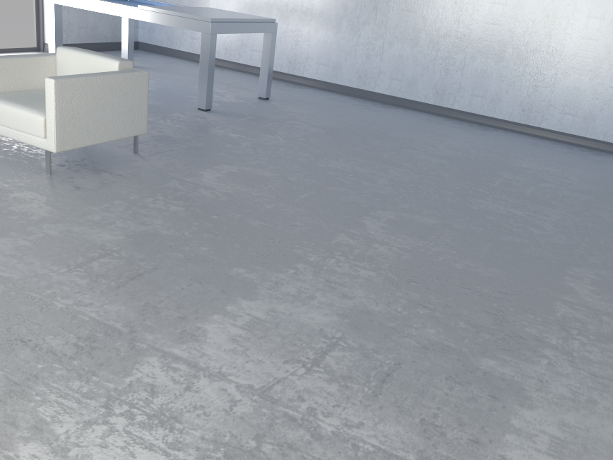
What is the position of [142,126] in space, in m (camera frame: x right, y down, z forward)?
(-1.14, -0.72, 4.34)

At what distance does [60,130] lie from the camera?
3733 mm

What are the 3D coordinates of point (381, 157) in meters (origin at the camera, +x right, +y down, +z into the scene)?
(0.63, -0.61, 5.24)

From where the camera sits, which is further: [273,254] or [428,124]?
[428,124]

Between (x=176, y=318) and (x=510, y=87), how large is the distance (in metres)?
5.51

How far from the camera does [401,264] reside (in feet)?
10.7

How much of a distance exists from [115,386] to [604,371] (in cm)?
190

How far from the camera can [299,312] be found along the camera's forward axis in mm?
2676

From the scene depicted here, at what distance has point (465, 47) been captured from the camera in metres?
6.98

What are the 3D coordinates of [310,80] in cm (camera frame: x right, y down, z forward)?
(5, -191, 801)

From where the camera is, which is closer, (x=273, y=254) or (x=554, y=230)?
(x=273, y=254)

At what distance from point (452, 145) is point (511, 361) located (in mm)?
3769

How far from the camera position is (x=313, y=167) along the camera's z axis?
4.72 m

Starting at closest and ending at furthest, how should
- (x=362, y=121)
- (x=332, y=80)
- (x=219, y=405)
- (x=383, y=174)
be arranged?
(x=219, y=405), (x=383, y=174), (x=362, y=121), (x=332, y=80)

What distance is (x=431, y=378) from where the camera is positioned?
234 centimetres

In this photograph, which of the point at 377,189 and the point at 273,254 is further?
the point at 377,189

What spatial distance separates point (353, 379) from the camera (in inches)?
89.8

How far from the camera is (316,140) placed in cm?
550

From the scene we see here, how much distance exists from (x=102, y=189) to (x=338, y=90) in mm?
4682

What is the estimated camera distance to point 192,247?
3.14 metres

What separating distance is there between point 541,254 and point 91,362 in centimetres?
259

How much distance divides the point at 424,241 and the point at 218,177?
1469mm

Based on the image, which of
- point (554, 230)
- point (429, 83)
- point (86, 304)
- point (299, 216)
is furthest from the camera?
point (429, 83)
